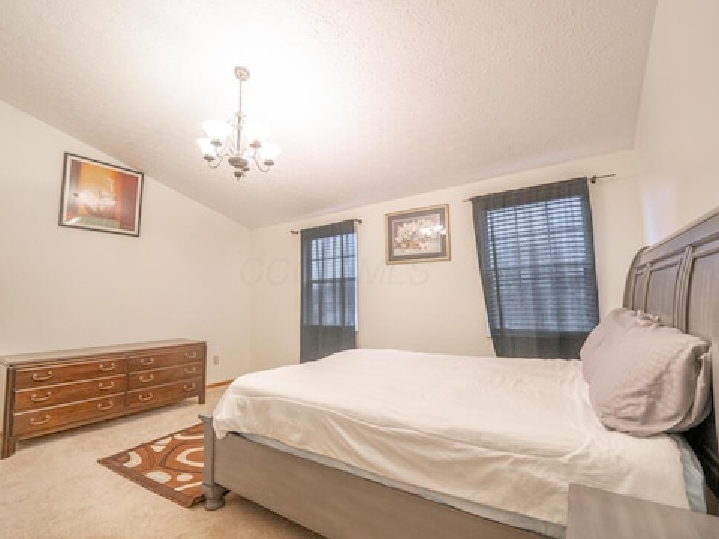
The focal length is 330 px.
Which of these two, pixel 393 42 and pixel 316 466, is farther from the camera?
pixel 393 42

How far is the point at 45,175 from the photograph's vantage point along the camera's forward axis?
9.39 ft

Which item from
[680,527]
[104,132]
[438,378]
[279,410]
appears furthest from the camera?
[104,132]

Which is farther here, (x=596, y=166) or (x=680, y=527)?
(x=596, y=166)

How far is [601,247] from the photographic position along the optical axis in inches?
110

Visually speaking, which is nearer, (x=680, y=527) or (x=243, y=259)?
(x=680, y=527)

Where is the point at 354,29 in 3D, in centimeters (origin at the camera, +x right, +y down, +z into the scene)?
(-4, -137, 190)

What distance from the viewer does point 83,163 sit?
3.08 m

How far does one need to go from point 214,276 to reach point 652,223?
4.32 meters

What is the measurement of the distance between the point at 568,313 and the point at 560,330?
0.14 meters

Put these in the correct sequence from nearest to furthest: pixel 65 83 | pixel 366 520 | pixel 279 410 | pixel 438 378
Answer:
pixel 366 520
pixel 279 410
pixel 438 378
pixel 65 83

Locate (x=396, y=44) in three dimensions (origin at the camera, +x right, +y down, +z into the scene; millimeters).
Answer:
(198, -1313, 1960)

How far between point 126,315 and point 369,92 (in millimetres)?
3257

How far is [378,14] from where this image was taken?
181 centimetres

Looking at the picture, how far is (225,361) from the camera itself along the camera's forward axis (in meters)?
4.35

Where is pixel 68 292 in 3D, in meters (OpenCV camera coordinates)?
(-2.80, 0.22, 2.95)

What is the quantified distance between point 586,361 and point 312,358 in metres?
2.92

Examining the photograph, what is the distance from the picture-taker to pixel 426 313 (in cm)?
347

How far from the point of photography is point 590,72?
81.5 inches

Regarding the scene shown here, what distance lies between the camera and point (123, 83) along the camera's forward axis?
2.41 meters

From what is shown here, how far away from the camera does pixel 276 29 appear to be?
76.1 inches

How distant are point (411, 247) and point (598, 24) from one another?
2.17 metres

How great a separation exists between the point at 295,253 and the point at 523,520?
3.75 metres
